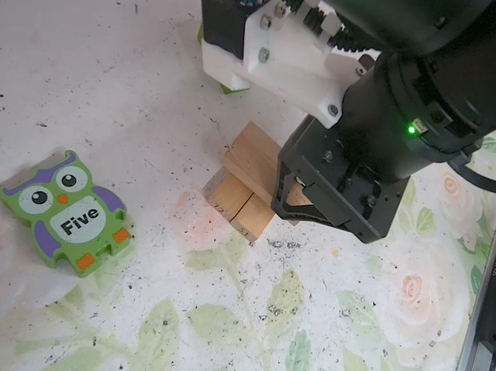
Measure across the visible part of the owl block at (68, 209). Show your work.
Physical size ≈ 6.4 cm
Opposite edges: (40, 169), (99, 255)
Size in the image = sqrt((99 - 40)^2 + (255 - 169)^2) = 104 px
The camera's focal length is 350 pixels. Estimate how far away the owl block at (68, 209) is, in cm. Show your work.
Distance = focal length * physical size / size in the image = 350 * 6.4 / 104 = 21.5 cm
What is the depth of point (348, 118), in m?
0.18
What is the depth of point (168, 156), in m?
0.29
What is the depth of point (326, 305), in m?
0.31
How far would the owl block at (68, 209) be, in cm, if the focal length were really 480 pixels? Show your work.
Distance = focal length * physical size / size in the image = 480 * 6.4 / 104 = 29.5 cm
